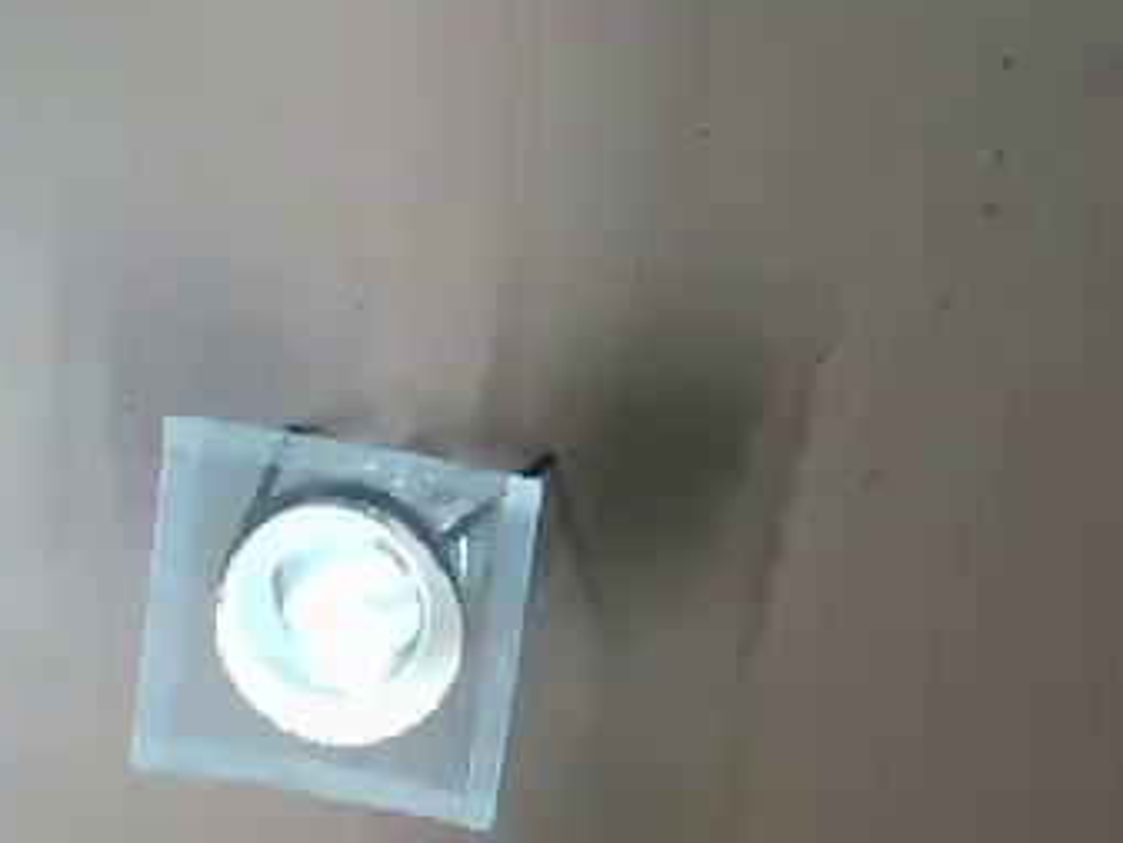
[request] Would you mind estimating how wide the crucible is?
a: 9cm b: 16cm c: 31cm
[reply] a
